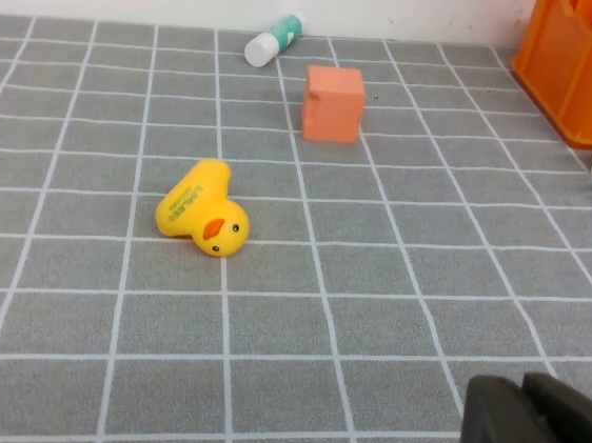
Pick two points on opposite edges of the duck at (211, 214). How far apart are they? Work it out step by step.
True span ≈ 4.4 cm
Edge pixels: (178, 183), (243, 244)
Span in pixels = √((243 − 178)² + (244 − 183)²) = 89 px
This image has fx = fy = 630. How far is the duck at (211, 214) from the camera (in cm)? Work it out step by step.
Depth = focal length × true span / span in pixels = 630 × 4.4 / 89 = 31.1 cm
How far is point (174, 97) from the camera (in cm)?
46.0
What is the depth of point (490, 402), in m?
0.099
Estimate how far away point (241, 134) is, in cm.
42.9
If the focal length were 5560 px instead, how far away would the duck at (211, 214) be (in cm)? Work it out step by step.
Depth = focal length × true span / span in pixels = 5560 × 4.4 / 89 = 274.9 cm
